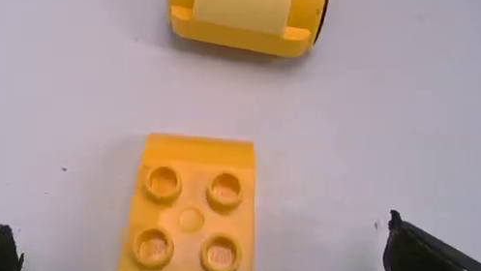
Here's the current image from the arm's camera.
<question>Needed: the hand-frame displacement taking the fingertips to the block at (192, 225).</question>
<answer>left 0.1 in; up 0.3 in; back 0.1 in</answer>
